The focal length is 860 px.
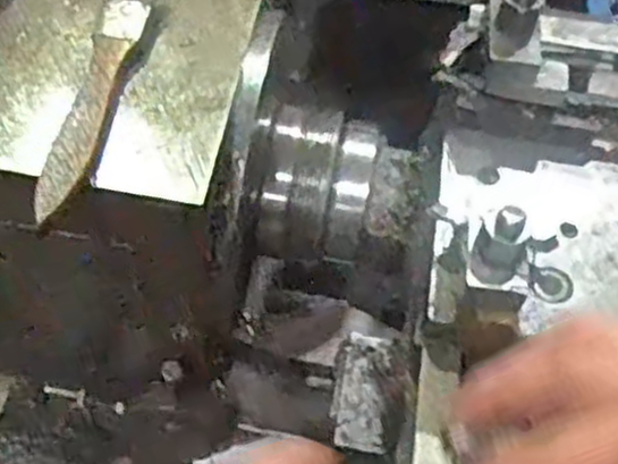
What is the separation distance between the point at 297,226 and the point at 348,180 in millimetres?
31

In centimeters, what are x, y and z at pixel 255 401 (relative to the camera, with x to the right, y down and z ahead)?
(-2.9, 9.2, 46.4)

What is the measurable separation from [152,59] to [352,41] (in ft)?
0.92

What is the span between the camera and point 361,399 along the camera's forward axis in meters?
0.44

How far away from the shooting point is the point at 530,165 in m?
0.47

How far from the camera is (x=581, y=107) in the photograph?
0.46 meters

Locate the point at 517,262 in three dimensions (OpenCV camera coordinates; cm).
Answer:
(8.8, 1.3, 37.9)

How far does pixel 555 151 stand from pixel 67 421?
349 mm

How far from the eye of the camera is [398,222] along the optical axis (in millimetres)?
514

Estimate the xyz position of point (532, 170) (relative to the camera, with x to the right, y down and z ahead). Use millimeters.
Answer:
(116, -32, 466)

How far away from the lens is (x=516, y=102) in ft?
1.51

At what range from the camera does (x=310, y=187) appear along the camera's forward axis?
1.268ft

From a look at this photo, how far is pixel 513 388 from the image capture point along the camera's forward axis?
0.875 ft

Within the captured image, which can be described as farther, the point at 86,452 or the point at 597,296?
the point at 86,452

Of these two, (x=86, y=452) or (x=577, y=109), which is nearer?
(x=577, y=109)

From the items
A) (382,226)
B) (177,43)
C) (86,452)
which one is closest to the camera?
(177,43)

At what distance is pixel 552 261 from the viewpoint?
43.1 centimetres

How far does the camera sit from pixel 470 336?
1.300 feet

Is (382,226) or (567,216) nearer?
(567,216)

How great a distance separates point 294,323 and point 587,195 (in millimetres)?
332

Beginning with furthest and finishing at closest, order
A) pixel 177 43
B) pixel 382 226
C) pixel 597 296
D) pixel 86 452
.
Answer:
pixel 86 452 → pixel 382 226 → pixel 597 296 → pixel 177 43

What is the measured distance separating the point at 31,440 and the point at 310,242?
29.3cm

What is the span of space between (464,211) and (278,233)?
0.10 m
